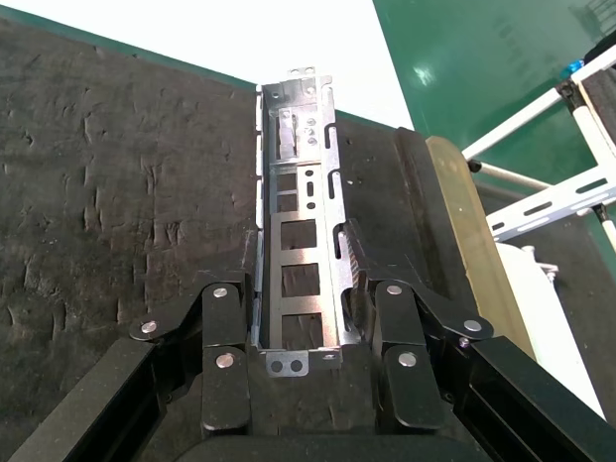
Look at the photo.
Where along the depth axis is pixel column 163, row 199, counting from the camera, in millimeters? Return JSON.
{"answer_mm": 184}

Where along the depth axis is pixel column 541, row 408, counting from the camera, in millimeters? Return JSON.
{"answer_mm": 85}

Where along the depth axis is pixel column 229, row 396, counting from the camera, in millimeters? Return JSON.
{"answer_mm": 84}

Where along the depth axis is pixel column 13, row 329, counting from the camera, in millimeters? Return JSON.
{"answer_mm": 131}

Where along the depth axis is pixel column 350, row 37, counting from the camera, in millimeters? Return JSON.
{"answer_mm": 572}

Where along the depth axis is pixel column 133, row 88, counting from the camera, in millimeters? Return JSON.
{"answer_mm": 199}

